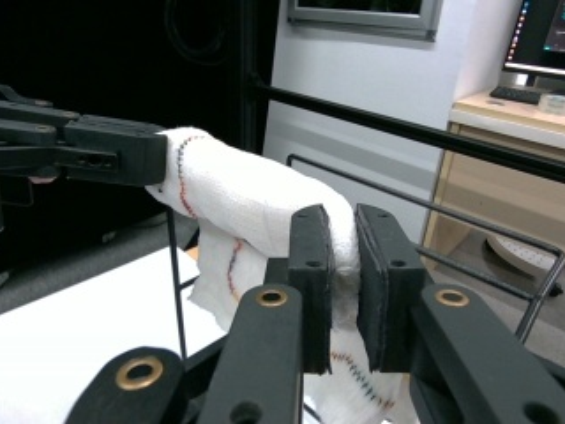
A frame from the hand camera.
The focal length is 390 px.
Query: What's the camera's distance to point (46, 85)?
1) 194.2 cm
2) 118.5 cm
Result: 2) 118.5 cm
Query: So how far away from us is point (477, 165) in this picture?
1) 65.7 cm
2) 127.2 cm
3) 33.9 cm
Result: 2) 127.2 cm
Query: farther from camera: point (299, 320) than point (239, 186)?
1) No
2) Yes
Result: 1) No
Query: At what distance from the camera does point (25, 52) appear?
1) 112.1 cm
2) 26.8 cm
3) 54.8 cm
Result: 1) 112.1 cm
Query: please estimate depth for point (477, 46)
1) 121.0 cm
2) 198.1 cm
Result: 1) 121.0 cm
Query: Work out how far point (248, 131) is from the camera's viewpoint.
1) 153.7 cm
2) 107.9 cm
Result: 1) 153.7 cm
